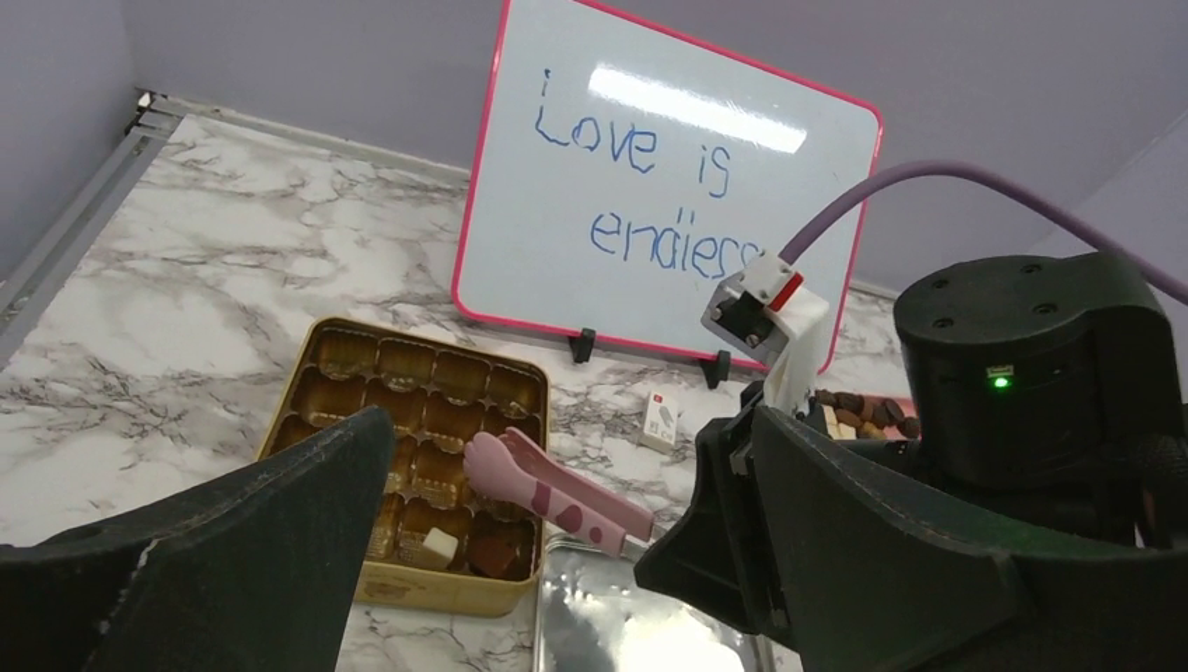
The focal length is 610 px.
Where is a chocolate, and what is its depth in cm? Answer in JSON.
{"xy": [488, 552], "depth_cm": 39.7}
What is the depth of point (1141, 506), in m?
0.190
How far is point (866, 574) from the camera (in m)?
0.088
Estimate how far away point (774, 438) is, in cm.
13.2
